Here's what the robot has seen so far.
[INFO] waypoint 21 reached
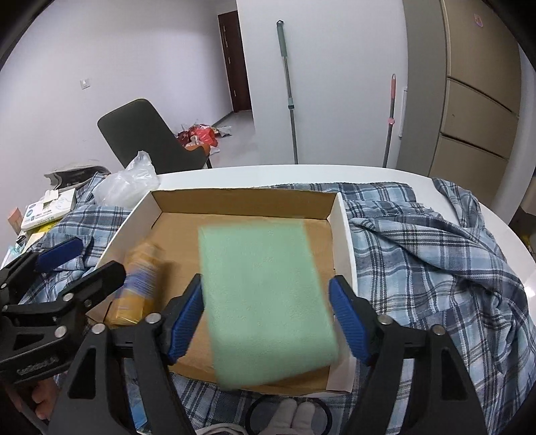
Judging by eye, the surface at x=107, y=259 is 6.9 in from the camera.
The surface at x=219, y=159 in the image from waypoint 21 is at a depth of 86.1 in.
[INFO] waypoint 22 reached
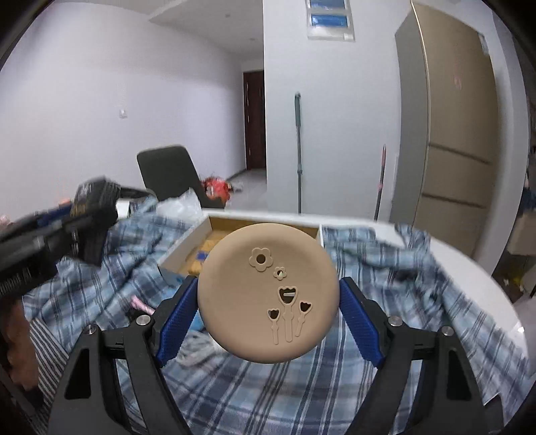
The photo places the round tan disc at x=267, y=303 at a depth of 4.1 in.
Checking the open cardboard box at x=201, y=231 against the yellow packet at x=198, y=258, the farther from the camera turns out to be the open cardboard box.
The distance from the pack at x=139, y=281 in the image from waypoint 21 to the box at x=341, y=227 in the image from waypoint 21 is 7.9 in.
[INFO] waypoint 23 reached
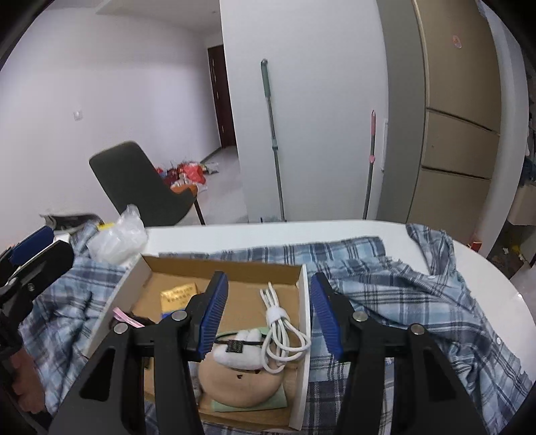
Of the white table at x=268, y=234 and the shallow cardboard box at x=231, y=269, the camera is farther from the white table.
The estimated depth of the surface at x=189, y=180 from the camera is 84.3 in.
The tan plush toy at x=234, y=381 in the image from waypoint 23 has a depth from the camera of 5.7 in.
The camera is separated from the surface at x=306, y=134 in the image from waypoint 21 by 46.9 in.
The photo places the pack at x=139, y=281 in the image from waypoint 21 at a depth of 6.7 in.
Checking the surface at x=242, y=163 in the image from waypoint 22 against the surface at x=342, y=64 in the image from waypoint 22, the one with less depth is the surface at x=342, y=64 in the image from waypoint 22.
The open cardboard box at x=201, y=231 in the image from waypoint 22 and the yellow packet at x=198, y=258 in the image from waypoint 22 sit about 3.5 in from each other.
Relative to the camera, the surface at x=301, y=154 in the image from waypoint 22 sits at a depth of 54.1 in.
